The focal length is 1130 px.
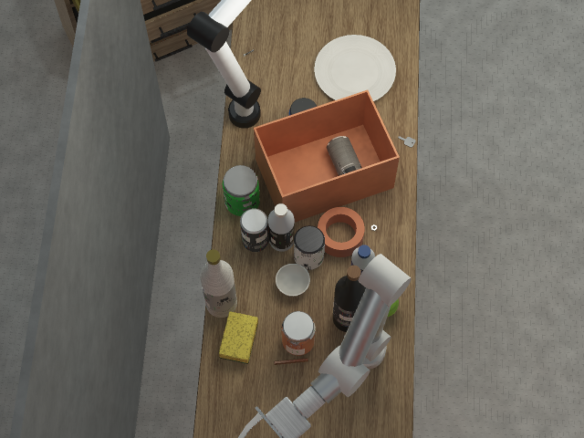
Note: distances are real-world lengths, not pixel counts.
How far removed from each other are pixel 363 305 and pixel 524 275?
1554 mm

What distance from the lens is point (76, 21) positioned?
3.712m

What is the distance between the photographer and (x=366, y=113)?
2.863 m

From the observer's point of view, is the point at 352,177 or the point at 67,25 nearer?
the point at 352,177

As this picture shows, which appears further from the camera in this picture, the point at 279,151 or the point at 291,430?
the point at 279,151

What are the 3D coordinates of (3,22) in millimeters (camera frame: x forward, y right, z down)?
(4157, -1062, -723)

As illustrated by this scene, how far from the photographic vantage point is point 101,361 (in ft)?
9.570

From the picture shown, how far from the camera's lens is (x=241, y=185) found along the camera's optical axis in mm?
2734

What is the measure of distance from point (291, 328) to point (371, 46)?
85.7cm

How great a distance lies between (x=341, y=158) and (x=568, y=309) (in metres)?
1.246

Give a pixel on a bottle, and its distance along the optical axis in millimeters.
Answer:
[347,297], 2523 millimeters

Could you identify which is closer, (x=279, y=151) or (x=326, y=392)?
(x=326, y=392)

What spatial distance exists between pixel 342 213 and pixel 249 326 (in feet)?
1.193

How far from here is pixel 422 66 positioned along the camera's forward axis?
4.073m

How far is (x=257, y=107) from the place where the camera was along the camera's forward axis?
9.586 ft

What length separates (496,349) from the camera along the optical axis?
3.636 meters

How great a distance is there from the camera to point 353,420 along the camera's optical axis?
8.598 feet

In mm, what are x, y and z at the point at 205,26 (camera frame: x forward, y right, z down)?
(2436, -186, -416)
